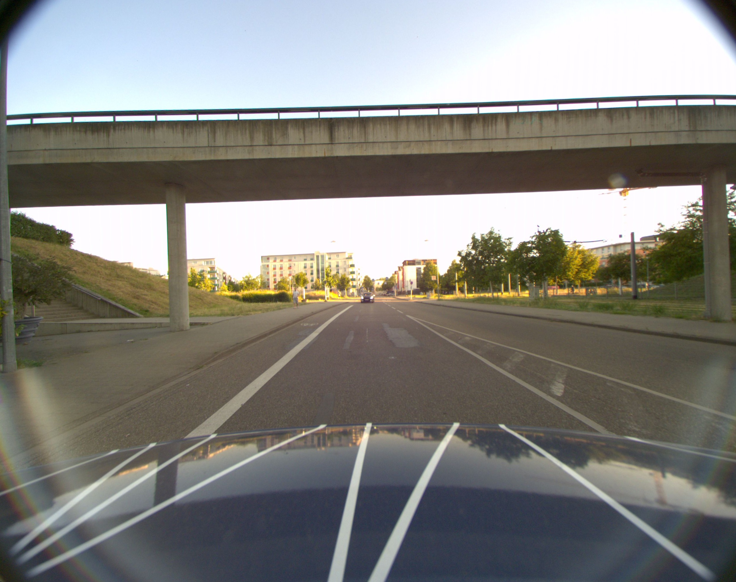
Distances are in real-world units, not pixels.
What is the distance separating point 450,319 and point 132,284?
2318 centimetres

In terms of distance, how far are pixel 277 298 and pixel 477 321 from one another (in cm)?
2817

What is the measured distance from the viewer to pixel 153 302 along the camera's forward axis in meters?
17.7

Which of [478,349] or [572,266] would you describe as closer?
[478,349]

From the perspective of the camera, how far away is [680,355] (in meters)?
6.16

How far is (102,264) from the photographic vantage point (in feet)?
67.0

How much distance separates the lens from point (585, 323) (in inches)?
438

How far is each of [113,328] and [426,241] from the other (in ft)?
108

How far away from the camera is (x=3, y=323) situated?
4772 mm

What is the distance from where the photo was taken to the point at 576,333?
9158mm

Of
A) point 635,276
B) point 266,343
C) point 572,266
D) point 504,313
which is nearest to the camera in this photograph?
point 266,343

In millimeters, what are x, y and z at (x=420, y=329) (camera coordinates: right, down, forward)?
(2100, 1457, 10634)

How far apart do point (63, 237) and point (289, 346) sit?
25.2 metres

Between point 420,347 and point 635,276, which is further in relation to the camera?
point 635,276

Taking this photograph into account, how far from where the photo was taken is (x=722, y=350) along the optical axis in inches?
260

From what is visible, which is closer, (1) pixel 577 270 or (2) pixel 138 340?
(2) pixel 138 340

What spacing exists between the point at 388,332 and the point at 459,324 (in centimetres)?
405

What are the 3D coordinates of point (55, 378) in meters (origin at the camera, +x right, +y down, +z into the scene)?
(-6.08, 1.63, 5.01)

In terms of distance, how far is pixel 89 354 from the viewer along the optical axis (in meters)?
6.83

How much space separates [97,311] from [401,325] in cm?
1685

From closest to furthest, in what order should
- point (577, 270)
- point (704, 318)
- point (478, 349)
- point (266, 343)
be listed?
point (478, 349), point (266, 343), point (704, 318), point (577, 270)

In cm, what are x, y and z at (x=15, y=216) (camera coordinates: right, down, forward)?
(-2357, -512, 1721)

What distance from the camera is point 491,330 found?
398 inches
